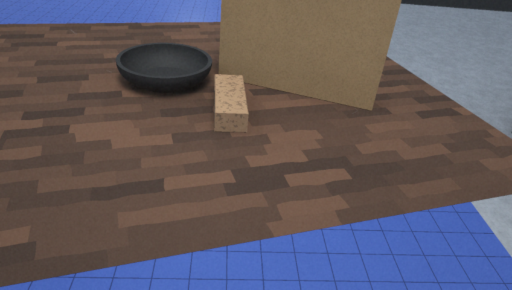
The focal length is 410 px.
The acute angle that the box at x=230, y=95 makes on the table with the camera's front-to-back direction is 8°.
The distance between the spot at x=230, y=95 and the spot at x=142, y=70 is 11.4 cm.
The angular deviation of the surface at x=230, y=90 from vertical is 90°.
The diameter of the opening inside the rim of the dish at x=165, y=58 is 7.9 cm.
